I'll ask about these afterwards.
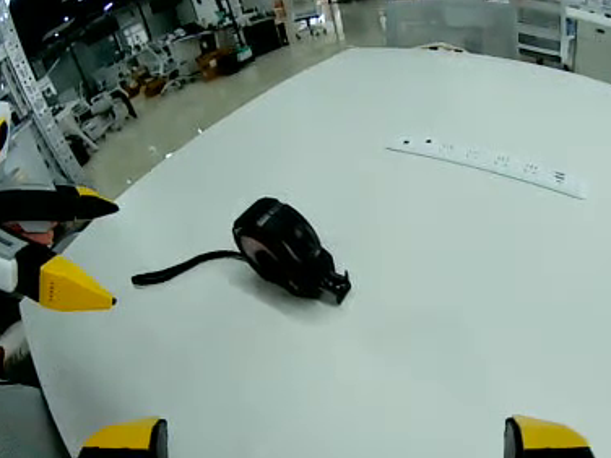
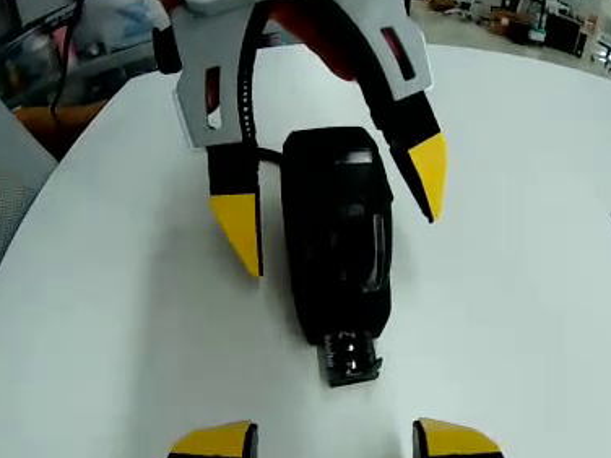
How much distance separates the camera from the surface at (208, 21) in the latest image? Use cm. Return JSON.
{"answer_cm": 11.8}
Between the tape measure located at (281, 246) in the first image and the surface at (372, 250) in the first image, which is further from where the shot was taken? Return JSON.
{"answer": "surface at (372, 250) in the first image"}
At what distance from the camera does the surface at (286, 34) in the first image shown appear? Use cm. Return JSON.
{"answer_cm": 471.0}
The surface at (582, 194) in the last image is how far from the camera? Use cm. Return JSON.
{"answer_cm": 23.8}
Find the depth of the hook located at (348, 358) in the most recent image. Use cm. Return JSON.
{"answer_cm": 14.6}
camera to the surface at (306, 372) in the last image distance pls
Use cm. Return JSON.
{"answer_cm": 15.9}
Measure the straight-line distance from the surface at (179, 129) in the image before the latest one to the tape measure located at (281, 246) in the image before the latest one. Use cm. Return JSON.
{"answer_cm": 328.8}
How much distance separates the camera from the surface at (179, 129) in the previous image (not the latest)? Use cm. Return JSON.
{"answer_cm": 316.3}
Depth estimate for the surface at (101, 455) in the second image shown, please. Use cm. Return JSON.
{"answer_cm": 12.9}
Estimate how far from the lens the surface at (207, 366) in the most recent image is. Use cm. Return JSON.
{"answer_cm": 16.5}
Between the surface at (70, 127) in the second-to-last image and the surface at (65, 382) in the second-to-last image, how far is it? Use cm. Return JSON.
{"answer_cm": 416.5}
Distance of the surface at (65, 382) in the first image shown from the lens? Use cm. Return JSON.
{"answer_cm": 31.9}
